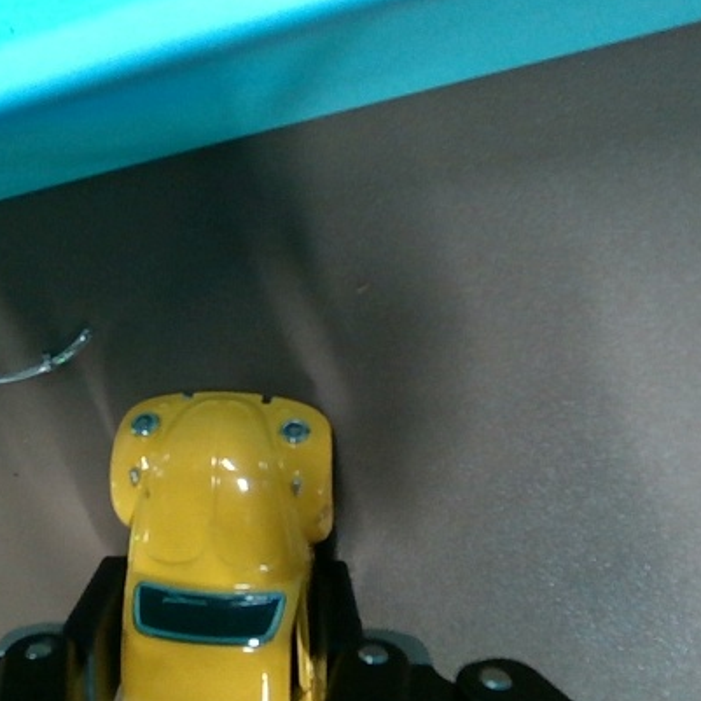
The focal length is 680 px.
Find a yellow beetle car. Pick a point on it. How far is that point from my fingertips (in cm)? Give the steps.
Where the fingertips would meet: pixel (223, 622), depth ~ 16.4 cm
Yellow beetle car: pixel (219, 476), depth ~ 13.8 cm
Forward = object depth - fingertip depth = 13.8 - 16.4 = -2.6 cm
Right of the fingertips ~ 0.1 cm
Down from the fingertips ~ -4.0 cm
Distance = sqrt(forward**2 + right**2 + down**2) = sqrt((-2.6)**2 + 0.1**2 + (-4.0)**2) = 4.8 cm
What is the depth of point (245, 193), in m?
0.147
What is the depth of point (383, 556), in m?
0.162
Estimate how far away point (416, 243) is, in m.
0.143
